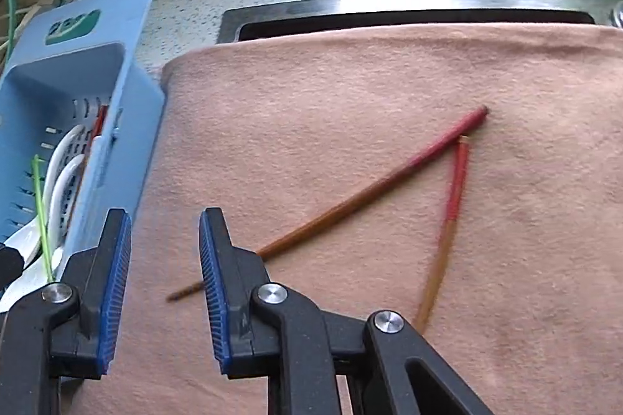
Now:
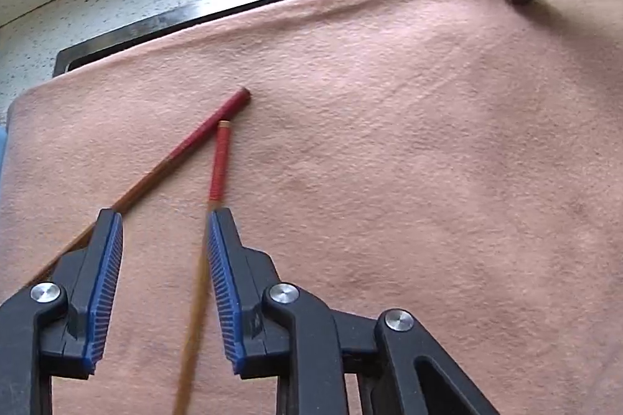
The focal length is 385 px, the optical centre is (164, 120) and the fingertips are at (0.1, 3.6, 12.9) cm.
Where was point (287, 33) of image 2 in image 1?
[517, 57]
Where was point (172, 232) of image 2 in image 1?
[398, 248]
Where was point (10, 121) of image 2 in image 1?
[170, 80]
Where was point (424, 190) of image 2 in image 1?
[610, 239]
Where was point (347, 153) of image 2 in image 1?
[564, 193]
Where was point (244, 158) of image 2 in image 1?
[478, 179]
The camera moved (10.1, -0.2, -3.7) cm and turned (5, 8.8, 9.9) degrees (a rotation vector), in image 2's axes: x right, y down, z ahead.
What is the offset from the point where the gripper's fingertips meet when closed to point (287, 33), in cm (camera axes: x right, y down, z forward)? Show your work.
In image 1: (517, 57)
Lens distortion: too large to triangulate
Depth ≈ 22.5 cm
Right of the camera ≈ 7.6 cm
Down from the camera ≈ -5.4 cm
From the fingertips = (right, down, depth) - fingertips = (7.6, -5.4, 22.5) - (0.1, 3.6, 12.9) = (7.5, -9.0, 9.6) cm
Between the fingers? no
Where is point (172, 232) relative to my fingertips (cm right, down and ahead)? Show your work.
In image 1: (398, 248)
Lens distortion: too large to triangulate
Depth ≈ 21.2 cm
Right of the camera = (x - centre x) · depth / focal length = (172 - 164) · 21.2 / 385 = 0.4 cm
Down from the camera = (y - centre y) · depth / focal length = (232 - 120) · 21.2 / 385 = 6.2 cm
From the fingertips = (right, down, depth) - fingertips = (0.4, 6.2, 21.2) - (0.1, 3.6, 12.9) = (0.3, 2.6, 8.3) cm
Between the fingers? no
